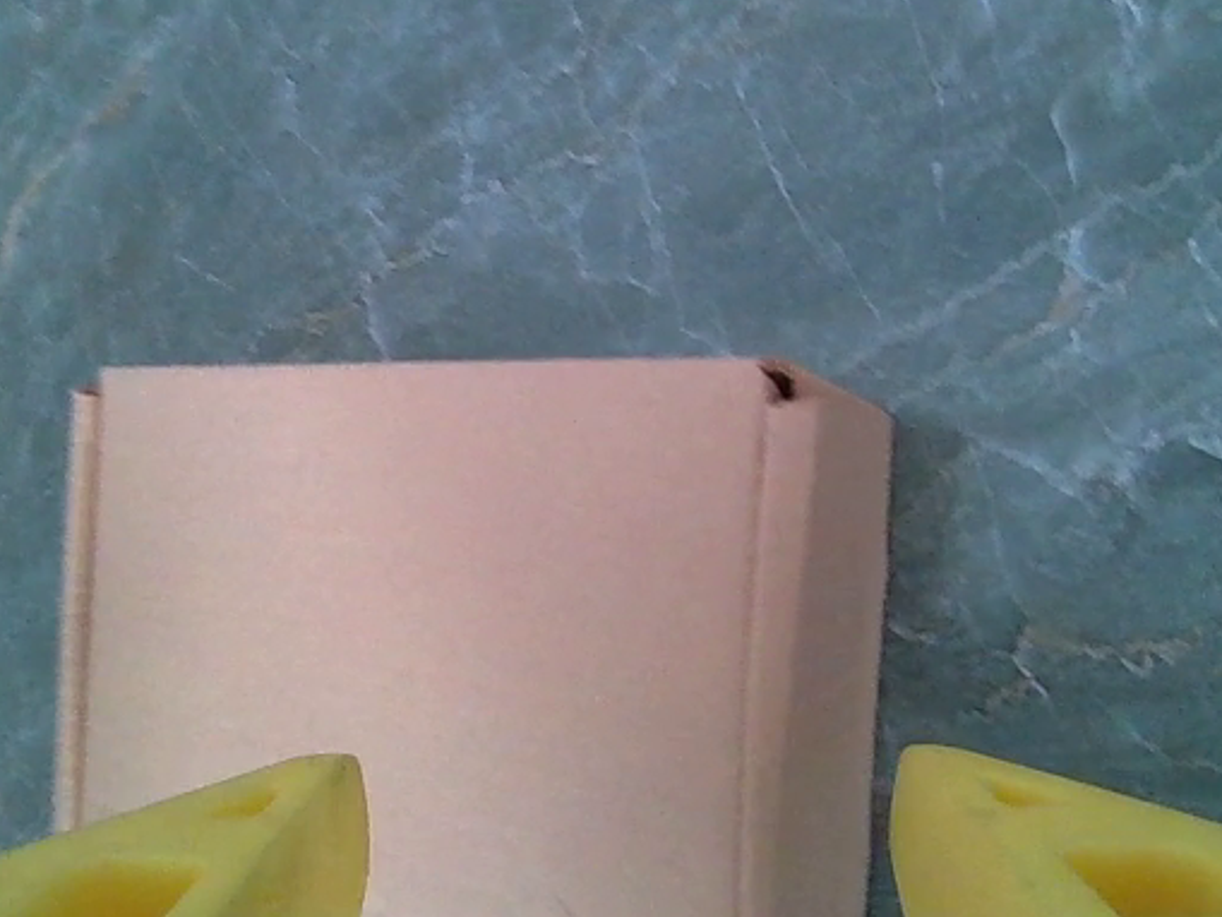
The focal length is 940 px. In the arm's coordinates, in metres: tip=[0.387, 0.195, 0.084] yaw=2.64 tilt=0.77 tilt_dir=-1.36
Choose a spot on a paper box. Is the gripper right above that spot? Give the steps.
Paper box: at (421, 661)
Where the gripper would land: (728, 746)
Error right in the image ≈ -0.049 m
Error up in the image ≈ 0.007 m
Image right, in the arm's axes = (cos(yaw), sin(yaw)) = (cos(2.64), sin(2.64)) = (-0.877, 0.481)
Image up, in the arm's axes = (-sin(yaw), cos(yaw)) = (-0.481, -0.877)
Move = error right × image right + error up × image up = -0.049 × (-0.877, 0.481) + 0.007 × (-0.481, -0.877) = (0.040, -0.030) m
Target = tip + move = (0.387, 0.195) + (0.040, -0.030) = (0.427, 0.165) m
Distance to move = √(0.040² + (-0.030)²) = 0.050 m
Lined up (within 0.02 m)? 0.050 ≥ 0.02, so no
